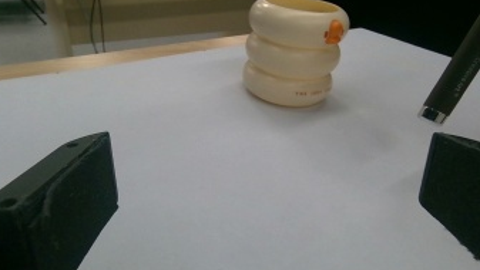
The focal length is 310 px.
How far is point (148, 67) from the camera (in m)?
0.396
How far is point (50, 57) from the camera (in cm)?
206.9
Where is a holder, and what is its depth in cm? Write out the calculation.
Pixel: (292, 51)
Opposite edges: (246, 46), (339, 55)
Size in pixels = √((339 - 246)² + (55 - 46)²) = 93 px
Real size ≈ 9.6 cm
Depth = focal length × real size / size in pixels = 310 × 9.6 / 93 = 32.0 cm
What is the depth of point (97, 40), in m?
1.445
